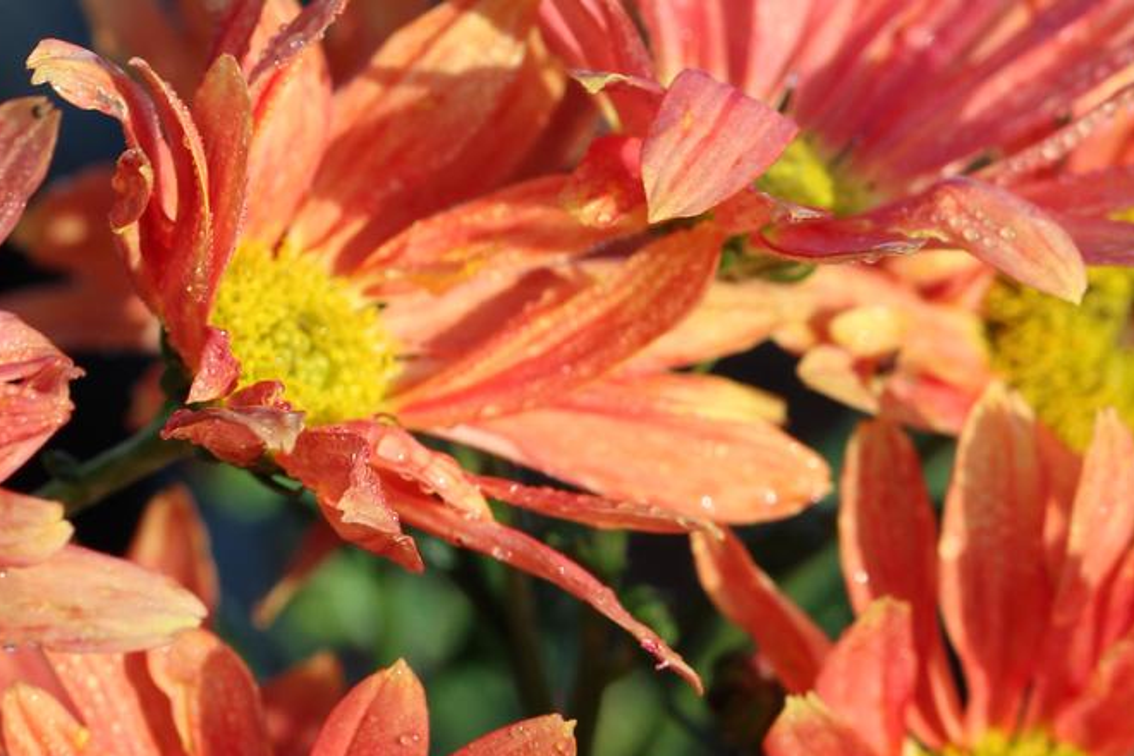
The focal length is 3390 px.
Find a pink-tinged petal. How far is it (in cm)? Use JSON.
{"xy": [664, 445], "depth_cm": 19.9}
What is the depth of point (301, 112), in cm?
19.7
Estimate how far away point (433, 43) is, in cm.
19.9
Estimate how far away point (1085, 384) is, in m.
0.228
